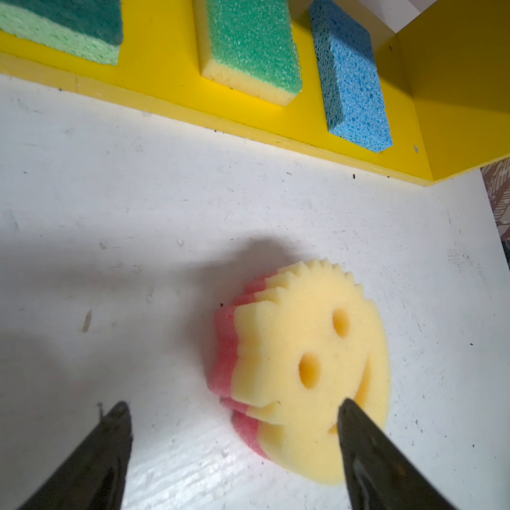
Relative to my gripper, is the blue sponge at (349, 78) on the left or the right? right
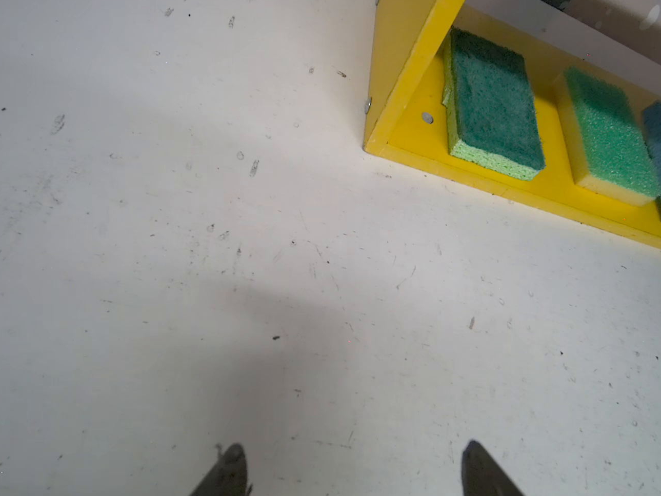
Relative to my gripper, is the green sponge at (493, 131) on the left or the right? right
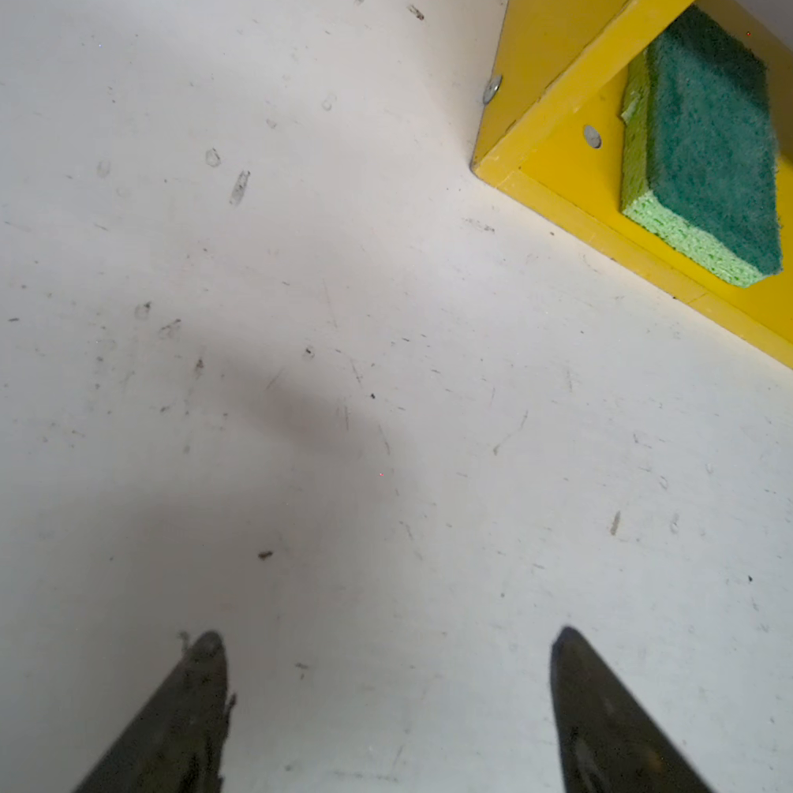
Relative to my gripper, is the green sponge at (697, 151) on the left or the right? right
